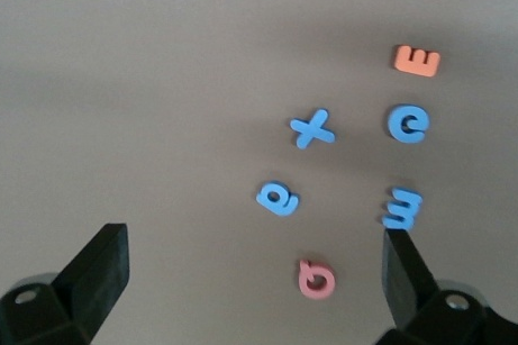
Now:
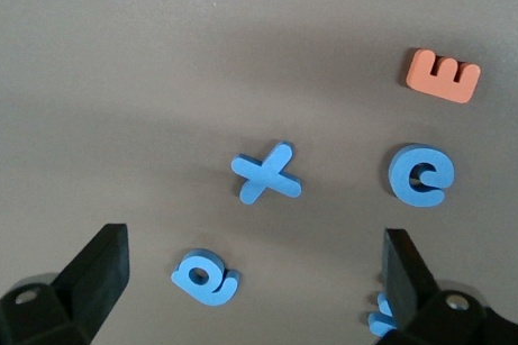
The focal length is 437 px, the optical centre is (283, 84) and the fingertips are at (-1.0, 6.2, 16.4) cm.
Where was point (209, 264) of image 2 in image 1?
[280, 188]
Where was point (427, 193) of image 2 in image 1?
[413, 134]
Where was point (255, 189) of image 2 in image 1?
[306, 138]
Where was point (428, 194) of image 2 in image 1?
[414, 135]
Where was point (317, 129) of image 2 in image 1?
[341, 98]
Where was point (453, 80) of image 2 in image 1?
[423, 63]
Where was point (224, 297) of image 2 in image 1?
[290, 209]
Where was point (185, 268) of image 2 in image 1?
[265, 192]
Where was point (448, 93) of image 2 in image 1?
[421, 71]
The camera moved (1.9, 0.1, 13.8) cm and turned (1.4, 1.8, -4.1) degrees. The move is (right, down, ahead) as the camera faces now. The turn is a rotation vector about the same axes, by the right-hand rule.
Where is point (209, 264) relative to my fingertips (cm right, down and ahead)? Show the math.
Match in image 1: (280, 188)
Lens distortion: small
Corrected for the turn = (280, 188) rotated by (-1.4, -1.8, 4.1) degrees = (258, 198)
Shift in y = 198 − 264 = -66 px
Pixels from centre = 198 − 84 = 114 px
Depth = (focal length × move down − pixels from centre × move ahead) / shift = (437 × 0.1 − 114 × 13.8) / (-66) = (43.7 − 1573.2) / (-66) = -1529.5 / (-66) = 23.2 cm
Right of the camera = (x − centre x) × depth / focal length = (209 − 283) × 23.2 / 437 = -3.9 cm
Down from the camera = (y − centre y) × depth / focal length = (264 − 84) × 23.2 / 437 = 9.6 cm
Offset = (right, down, depth) − fingertips = (-3.9, 9.6, 23.2) − (-1.0, 6.2, 16.4) = (-2.9, 3.4, 6.8) cm
Is that point where the fingertips would close? no
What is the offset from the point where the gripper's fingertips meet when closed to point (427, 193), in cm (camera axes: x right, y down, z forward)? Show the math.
Match in image 1: (413, 134)
Lens distortion: small
Corrected for the turn = (413, 134) rotated by (-1.4, -1.8, 4.1) degrees = (394, 153)
Shift in y = 153 − 193 = -40 px
Pixels from centre = 153 − 84 = 69 px
Depth = (focal length × move down − pixels from centre × move ahead) / shift = (437 × 0.1 − 69 × 13.8) / (-40) = (43.7 − 952.2) / (-40) = -908.5 / (-40) = 22.7 cm
Right of the camera = (x − centre x) × depth / focal length = (427 − 283) × 22.7 / 437 = 7.5 cm
Down from the camera = (y − centre y) × depth / focal length = (193 − 84) × 22.7 / 437 = 5.7 cm
Offset = (right, down, depth) − fingertips = (7.5, 5.7, 22.7) − (-1.0, 6.2, 16.4) = (8.5, -0.5, 6.3) cm
Is that point where the fingertips would close? no
